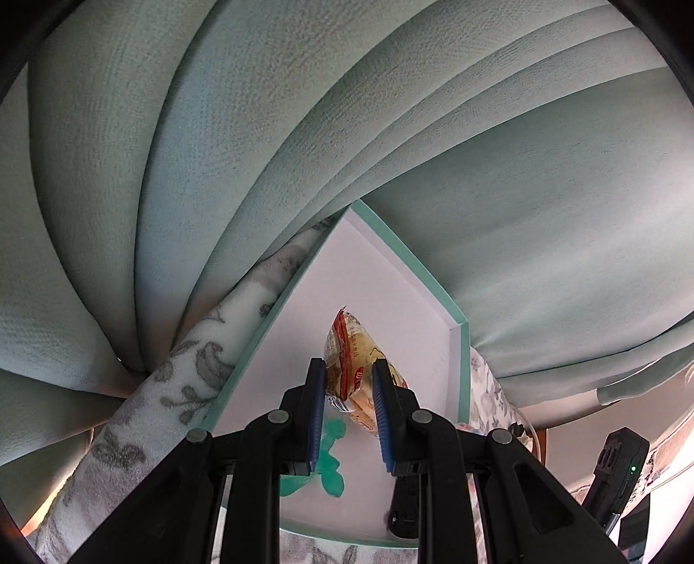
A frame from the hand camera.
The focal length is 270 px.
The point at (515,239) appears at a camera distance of 28 centimetres.
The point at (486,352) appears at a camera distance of 40 centimetres.
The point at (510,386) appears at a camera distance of 43 centimetres.
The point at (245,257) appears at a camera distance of 15 centimetres.
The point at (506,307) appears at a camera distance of 34 centimetres.
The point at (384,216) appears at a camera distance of 33 centimetres.
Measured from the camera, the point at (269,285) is 20 centimetres away.
